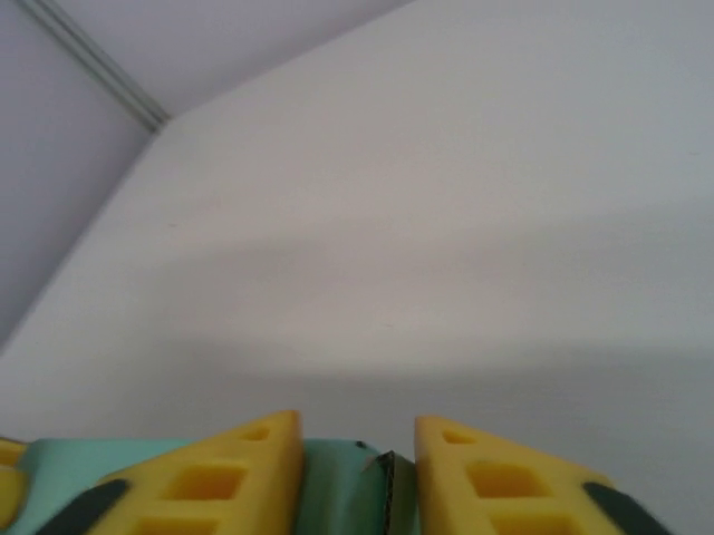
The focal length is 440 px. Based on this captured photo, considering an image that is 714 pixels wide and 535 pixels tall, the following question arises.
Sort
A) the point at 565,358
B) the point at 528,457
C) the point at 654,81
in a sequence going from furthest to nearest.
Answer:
the point at 654,81 > the point at 565,358 > the point at 528,457

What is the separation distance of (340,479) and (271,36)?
0.663 meters

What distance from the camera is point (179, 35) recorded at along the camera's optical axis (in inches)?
25.69

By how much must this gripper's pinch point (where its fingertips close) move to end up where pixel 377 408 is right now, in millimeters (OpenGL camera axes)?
(8, -30, -109)

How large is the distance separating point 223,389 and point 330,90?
0.307 meters

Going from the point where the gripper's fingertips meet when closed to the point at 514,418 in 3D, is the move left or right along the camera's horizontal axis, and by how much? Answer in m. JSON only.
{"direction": "right", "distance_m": 0.059}

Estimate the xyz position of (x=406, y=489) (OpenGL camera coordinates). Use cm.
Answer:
(0.9, -4.3, -8.3)

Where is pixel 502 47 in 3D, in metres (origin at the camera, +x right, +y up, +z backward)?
(0.105, 0.161, -0.317)

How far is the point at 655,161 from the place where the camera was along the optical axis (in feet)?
0.651

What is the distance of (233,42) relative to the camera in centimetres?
64.2

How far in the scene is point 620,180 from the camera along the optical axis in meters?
0.203

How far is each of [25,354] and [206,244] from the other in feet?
0.874

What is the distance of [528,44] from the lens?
30.3cm

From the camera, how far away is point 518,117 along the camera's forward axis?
26.5 cm

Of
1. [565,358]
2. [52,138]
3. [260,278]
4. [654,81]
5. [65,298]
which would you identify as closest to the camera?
[565,358]

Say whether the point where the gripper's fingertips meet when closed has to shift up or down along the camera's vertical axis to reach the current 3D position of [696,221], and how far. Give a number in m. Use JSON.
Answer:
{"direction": "up", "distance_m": 0.054}

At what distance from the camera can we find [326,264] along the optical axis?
11.12 inches

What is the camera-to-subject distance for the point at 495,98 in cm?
28.7

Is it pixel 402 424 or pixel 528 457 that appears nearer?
pixel 528 457

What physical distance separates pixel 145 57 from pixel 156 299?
51.9 centimetres

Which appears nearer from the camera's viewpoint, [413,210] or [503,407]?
[503,407]

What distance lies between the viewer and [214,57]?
67.4 centimetres

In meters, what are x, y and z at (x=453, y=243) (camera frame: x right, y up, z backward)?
(0.051, 0.013, -0.235)

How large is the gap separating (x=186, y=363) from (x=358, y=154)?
0.199 meters

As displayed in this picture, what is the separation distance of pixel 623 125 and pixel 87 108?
769 mm

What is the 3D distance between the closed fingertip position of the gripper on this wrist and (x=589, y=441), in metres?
0.100

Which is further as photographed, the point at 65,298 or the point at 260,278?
the point at 65,298
